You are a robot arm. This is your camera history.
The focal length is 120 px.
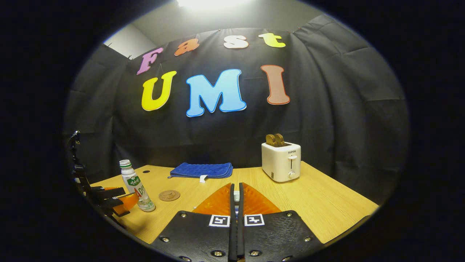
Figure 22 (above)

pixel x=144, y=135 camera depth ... 0.667 metres
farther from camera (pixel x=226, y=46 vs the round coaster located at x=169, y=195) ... Pixel x=226, y=46
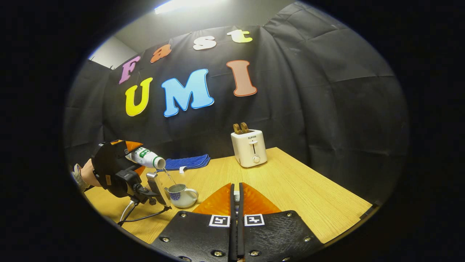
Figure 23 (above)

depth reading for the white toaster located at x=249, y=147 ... 0.460 metres
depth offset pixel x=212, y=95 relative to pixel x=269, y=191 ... 0.420 metres
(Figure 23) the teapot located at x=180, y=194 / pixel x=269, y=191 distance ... 0.229 metres
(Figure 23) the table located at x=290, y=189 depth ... 0.240 metres
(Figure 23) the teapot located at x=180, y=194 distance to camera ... 0.228 metres
